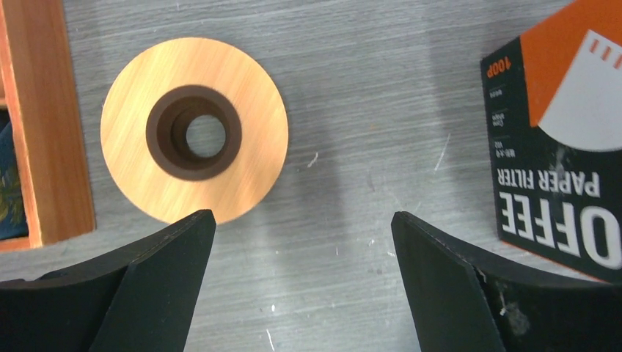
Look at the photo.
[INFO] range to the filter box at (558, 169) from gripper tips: 0.136 m
